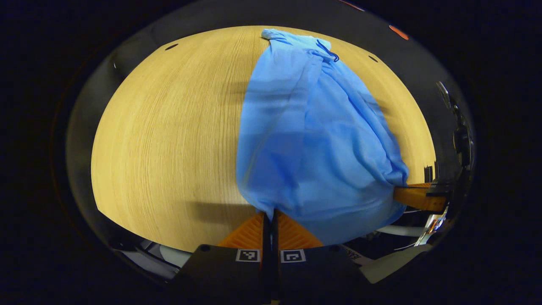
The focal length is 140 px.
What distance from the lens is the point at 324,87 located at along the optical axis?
18.6cm

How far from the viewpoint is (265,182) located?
0.14m

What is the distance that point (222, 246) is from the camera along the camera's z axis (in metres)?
0.07

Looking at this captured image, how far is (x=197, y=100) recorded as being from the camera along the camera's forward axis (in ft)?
0.57

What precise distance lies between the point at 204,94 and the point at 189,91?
3.7 centimetres

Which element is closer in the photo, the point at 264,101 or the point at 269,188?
the point at 269,188

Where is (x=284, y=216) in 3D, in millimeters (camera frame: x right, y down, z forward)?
(14, 71, 126)

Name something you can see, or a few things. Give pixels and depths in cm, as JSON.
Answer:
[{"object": "wooden table", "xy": [169, 140], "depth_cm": 15.4}, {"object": "shirt", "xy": [313, 140], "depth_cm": 16.2}]

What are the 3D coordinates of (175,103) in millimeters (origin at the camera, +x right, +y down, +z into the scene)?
(-157, -99, 168)

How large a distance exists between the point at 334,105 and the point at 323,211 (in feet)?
0.56

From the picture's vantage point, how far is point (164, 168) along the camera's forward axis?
14.5 cm

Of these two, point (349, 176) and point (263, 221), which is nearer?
point (263, 221)

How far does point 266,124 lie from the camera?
16.5 cm

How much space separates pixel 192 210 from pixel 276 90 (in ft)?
0.72

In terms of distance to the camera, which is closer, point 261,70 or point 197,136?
point 197,136

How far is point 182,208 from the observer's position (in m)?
0.14

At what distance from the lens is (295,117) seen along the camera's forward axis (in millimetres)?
164

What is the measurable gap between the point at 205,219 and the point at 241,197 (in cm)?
5.9
